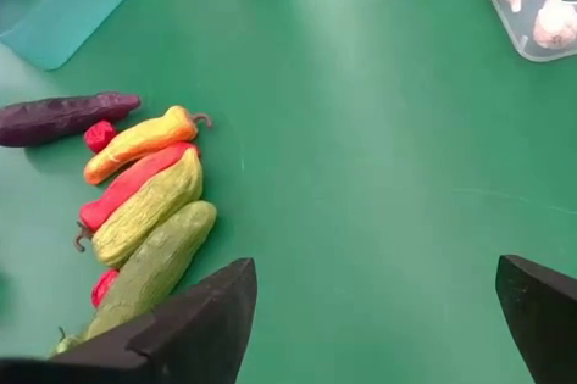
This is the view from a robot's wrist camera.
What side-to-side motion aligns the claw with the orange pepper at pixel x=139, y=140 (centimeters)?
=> 20cm to the left
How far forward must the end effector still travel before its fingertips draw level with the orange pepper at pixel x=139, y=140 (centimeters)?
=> 29cm
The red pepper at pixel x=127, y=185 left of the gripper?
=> yep
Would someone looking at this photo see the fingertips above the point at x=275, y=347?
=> yep
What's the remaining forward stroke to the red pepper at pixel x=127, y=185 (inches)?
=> 10in
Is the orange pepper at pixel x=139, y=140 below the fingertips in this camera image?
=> nope
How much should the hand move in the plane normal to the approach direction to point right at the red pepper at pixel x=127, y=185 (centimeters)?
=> 20cm to the left and 5cm down
